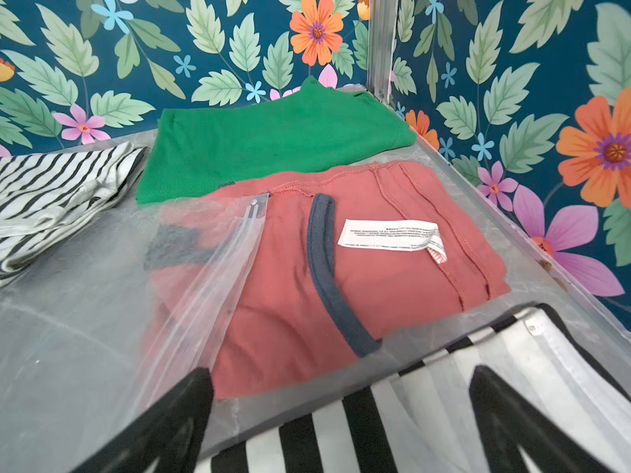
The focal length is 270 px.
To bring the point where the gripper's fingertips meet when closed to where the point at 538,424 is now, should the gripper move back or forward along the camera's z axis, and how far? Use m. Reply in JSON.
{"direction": "back", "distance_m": 0.030}

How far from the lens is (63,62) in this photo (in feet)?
1.116

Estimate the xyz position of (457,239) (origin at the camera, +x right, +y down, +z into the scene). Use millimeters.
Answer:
(121, 2, 217)

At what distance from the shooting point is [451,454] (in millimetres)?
147

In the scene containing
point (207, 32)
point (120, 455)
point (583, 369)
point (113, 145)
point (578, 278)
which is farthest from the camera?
point (113, 145)

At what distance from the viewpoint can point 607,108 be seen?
18.8cm

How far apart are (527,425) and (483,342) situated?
5.28 inches

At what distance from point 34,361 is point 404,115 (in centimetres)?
49.5

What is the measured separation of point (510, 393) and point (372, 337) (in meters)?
0.101

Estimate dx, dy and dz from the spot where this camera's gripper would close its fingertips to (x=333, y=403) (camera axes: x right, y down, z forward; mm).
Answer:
(5, 49, 73)

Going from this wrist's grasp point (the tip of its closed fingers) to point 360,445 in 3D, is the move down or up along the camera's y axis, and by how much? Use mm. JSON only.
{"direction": "down", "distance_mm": 63}

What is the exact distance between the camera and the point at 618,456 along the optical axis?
0.449 feet

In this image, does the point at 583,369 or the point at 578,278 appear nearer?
the point at 583,369

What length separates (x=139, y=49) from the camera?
1.149 ft

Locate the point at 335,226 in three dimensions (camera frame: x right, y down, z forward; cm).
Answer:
(1.9, -0.8, 23.9)

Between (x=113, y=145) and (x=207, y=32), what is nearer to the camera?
(x=207, y=32)

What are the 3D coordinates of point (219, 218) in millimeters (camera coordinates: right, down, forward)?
(-96, -17, 274)

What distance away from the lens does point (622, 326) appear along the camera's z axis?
0.216 meters

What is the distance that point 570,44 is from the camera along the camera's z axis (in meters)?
0.196

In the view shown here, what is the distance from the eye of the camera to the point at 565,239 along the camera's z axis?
0.815 feet

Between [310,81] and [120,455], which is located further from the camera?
[310,81]

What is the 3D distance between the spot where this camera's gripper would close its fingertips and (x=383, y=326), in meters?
0.095

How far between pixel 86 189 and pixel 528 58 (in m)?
0.458

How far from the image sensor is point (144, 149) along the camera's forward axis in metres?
0.379

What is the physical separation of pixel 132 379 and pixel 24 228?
212 mm

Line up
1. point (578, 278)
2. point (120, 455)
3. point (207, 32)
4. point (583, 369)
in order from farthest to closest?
1. point (207, 32)
2. point (578, 278)
3. point (583, 369)
4. point (120, 455)

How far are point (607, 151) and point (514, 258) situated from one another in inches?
4.12
